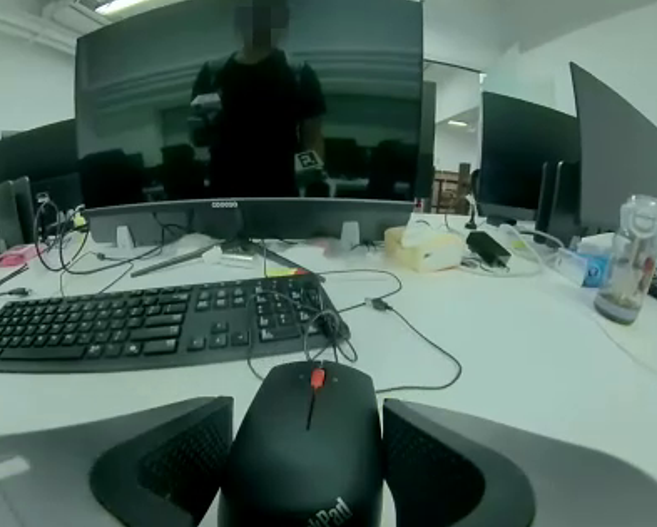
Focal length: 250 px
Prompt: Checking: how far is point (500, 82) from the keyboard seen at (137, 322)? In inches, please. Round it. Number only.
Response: 146

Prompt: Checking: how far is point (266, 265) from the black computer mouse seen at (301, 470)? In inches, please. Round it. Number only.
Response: 14

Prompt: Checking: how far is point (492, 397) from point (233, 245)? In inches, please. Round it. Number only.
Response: 18

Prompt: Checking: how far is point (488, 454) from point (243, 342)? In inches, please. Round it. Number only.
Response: 7

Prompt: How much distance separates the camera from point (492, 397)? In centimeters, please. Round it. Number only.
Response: 17

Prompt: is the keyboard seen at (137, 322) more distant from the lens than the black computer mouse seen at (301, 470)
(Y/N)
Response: Y.

